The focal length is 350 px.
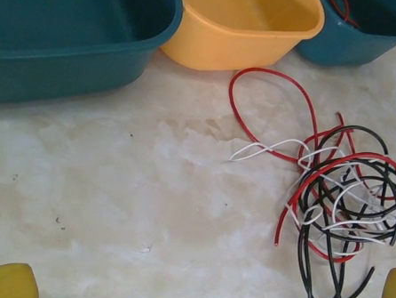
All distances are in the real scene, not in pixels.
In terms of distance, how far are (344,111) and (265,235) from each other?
190mm

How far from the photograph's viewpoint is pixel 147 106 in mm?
277

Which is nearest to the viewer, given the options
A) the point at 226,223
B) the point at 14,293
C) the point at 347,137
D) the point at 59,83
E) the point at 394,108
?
the point at 14,293

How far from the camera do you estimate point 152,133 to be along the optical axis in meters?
0.27

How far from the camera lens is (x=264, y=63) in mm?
329

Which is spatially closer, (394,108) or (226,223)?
(226,223)

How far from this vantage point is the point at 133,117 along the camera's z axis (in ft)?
0.88

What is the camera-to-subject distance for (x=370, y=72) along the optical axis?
44.2 cm

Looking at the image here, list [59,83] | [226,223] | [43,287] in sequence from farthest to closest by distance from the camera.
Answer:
[226,223] > [59,83] > [43,287]

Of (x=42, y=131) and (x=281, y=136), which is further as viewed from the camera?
(x=281, y=136)

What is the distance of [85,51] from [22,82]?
4.3 centimetres

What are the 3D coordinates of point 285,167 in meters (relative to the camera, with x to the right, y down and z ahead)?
(0.078, 0.017, 0.308)

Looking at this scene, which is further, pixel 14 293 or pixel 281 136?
pixel 281 136

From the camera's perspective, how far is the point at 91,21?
285 mm

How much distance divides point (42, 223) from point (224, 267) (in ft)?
0.40

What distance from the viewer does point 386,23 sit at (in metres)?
0.43

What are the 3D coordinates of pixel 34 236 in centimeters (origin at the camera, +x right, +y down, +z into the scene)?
(-9.5, 5.1, 20.4)

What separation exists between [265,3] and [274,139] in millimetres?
159

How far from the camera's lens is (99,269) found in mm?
210

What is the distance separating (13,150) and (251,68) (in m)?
0.22

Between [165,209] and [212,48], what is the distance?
12.9 centimetres

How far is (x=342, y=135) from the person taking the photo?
0.35 metres

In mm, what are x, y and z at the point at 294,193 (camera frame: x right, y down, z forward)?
(79, 37, 285)
